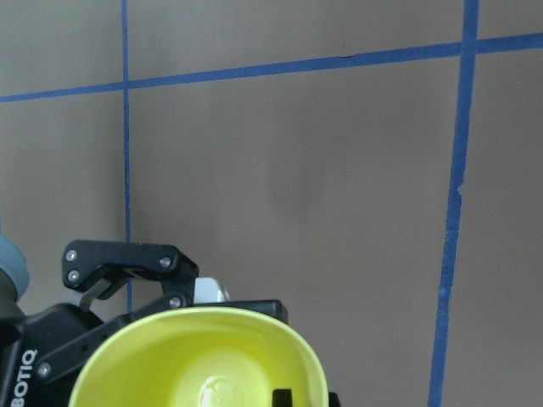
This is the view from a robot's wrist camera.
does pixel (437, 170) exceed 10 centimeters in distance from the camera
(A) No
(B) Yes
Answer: (B)
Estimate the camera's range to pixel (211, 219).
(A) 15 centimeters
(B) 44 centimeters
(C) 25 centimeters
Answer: (B)
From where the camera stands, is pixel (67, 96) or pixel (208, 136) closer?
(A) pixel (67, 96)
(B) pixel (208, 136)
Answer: (B)
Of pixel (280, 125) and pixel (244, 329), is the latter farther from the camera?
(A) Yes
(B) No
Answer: (B)
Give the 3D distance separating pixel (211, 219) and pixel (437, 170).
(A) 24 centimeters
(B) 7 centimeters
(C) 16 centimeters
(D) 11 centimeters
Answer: (A)
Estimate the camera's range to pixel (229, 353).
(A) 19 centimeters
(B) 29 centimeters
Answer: (A)
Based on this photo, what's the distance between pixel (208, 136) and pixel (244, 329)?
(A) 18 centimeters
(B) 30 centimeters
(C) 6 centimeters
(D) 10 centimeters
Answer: (B)
